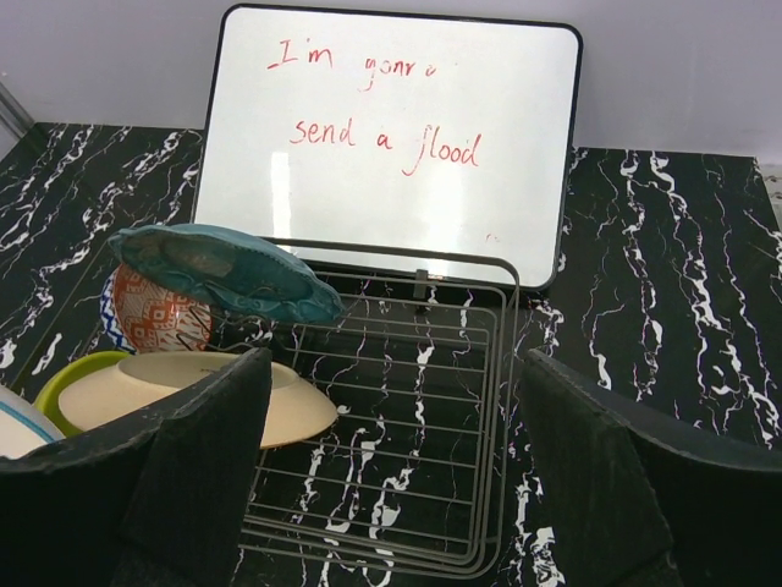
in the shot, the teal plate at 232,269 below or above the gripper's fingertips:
above
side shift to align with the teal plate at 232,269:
15.1 cm left
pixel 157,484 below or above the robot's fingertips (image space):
below
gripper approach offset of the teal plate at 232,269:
23.1 cm
